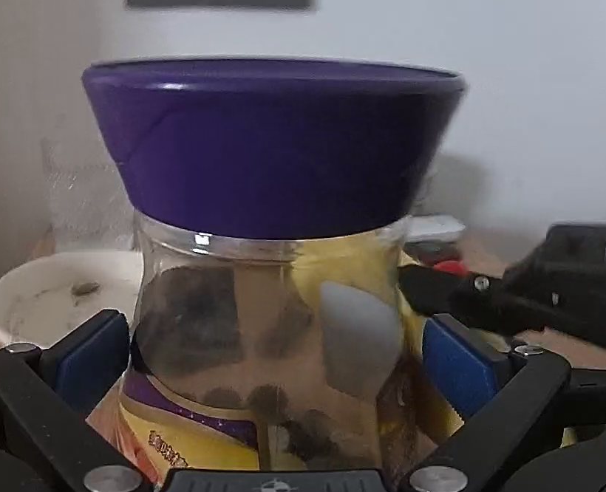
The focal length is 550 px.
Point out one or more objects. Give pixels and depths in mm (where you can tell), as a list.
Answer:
- clear glass jar (272, 343)
- purple lid (272, 142)
- white bowl (52, 297): 332 mm

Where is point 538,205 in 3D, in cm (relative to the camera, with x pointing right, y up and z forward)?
(27.0, 4.1, 59.4)

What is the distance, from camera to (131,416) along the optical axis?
13.6 cm

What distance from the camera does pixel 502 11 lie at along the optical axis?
510mm

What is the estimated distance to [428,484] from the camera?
0.211ft

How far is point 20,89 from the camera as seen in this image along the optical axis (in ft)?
1.513

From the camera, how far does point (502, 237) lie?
1.986ft

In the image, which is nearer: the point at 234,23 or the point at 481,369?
the point at 481,369

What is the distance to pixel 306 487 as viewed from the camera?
0.063m

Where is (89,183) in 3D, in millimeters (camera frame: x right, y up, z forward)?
(-161, 45, 393)

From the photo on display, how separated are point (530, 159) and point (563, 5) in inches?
6.90

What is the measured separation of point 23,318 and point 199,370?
22.7 centimetres

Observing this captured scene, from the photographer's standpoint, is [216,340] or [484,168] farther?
[484,168]

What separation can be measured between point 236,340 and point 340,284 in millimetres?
27

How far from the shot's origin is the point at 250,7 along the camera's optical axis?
0.475 meters

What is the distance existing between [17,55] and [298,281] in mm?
461

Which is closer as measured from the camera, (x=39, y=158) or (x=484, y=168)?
(x=39, y=158)

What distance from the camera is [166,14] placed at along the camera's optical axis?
465 mm
